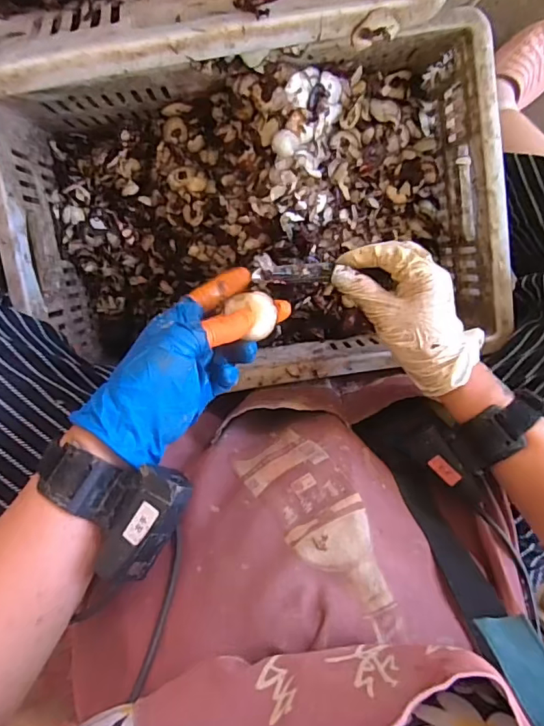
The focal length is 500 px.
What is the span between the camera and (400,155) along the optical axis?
21.67 inches

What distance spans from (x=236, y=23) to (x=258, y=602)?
1.225 ft

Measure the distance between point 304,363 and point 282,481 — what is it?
0.14 meters

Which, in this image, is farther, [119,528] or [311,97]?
[311,97]

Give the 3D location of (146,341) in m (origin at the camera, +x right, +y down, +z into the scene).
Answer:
(-0.085, -0.015, 0.338)

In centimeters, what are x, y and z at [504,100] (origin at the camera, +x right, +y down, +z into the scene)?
(28.7, -32.5, 60.4)

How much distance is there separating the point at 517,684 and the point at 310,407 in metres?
0.25

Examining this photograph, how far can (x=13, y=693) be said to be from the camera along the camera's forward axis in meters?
0.30

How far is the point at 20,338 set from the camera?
0.41 m

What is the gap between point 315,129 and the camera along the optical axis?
482 mm

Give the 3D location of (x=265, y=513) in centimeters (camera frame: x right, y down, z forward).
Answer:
(-0.5, 10.5, 36.1)

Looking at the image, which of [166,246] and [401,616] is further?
[166,246]

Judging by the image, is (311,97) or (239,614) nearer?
(239,614)

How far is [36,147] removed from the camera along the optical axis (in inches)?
20.62

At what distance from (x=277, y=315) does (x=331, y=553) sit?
16.4 cm

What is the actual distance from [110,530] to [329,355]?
27.0cm

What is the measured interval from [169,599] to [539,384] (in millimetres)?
334

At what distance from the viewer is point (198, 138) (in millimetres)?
532

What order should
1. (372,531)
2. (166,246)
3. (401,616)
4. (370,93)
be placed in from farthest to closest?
(166,246), (370,93), (372,531), (401,616)

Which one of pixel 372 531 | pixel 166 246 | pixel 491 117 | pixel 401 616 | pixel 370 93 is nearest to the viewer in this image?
pixel 401 616

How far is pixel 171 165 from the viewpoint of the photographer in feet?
1.83

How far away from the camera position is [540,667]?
0.23 meters

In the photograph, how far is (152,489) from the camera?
1.005 ft
